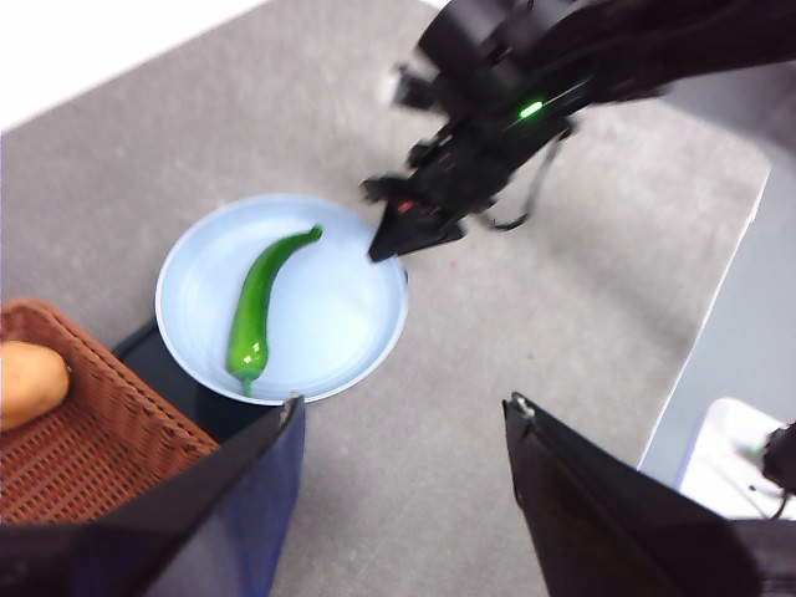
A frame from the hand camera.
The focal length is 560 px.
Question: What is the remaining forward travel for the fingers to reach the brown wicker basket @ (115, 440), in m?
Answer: Approx. 0.270 meters

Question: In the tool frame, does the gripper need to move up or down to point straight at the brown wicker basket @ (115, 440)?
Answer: Down

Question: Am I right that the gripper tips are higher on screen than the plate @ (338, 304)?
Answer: No

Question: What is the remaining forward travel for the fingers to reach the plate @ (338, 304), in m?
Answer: Approx. 0.402 meters

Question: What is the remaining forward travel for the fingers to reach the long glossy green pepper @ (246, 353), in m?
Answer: Approx. 0.312 meters

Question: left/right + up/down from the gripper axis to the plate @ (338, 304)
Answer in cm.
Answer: Left by 6.7 centimeters, down by 12.6 centimeters

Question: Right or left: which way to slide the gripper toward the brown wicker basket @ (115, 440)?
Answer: Left

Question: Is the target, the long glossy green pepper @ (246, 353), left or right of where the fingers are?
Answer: Left

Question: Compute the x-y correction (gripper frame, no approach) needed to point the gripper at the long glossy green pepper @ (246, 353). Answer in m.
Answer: Left by 0.134 meters, down by 0.137 meters

